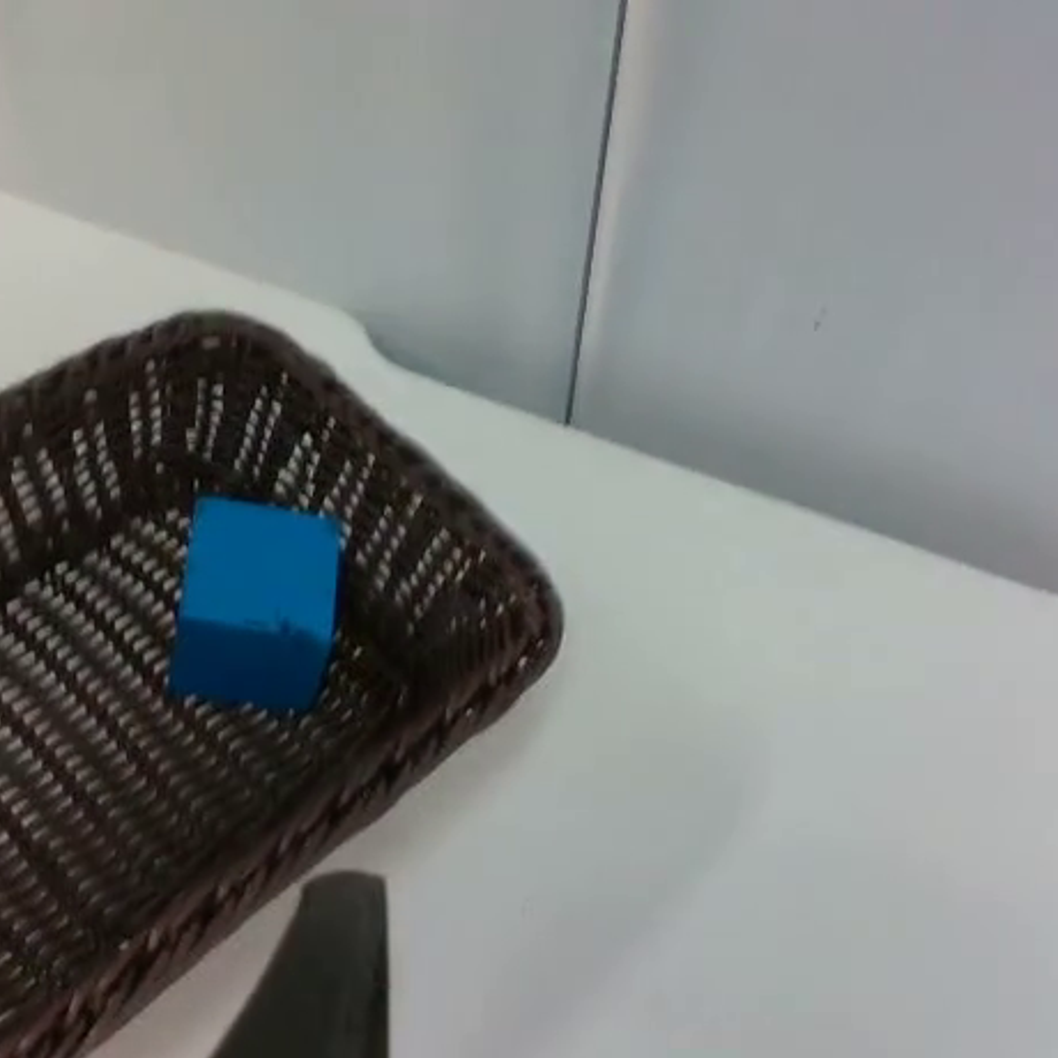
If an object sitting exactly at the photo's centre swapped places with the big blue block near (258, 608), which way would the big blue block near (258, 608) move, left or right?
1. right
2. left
1. right

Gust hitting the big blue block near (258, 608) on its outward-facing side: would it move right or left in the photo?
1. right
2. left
1. right

